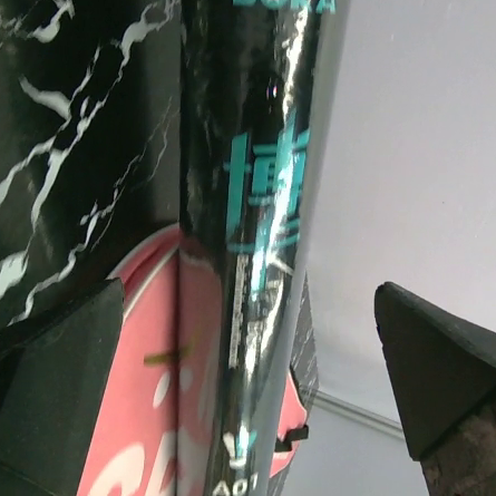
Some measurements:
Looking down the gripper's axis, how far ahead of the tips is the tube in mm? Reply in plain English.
Along where the gripper points, the separation between its tips and the tube is 57 millimetres.
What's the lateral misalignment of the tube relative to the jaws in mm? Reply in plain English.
Measured left/right from the fingertips, the tube sits 2 millimetres right.
